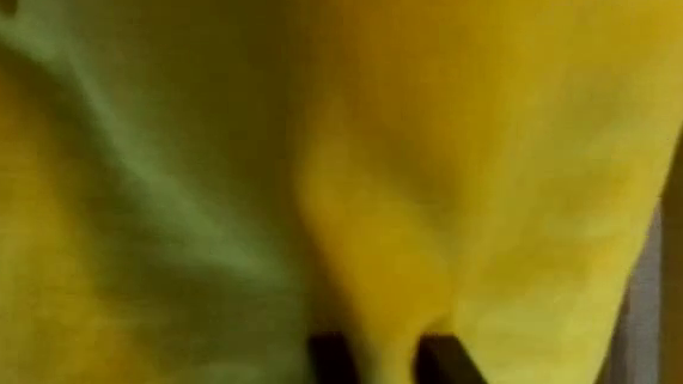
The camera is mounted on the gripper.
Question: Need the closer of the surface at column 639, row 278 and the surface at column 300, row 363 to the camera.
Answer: surface at column 300, row 363

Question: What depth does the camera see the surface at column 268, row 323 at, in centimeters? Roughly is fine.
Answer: 15

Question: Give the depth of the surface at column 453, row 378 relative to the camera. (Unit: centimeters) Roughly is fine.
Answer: 15

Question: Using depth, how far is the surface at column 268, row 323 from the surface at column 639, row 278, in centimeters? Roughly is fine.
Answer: 11

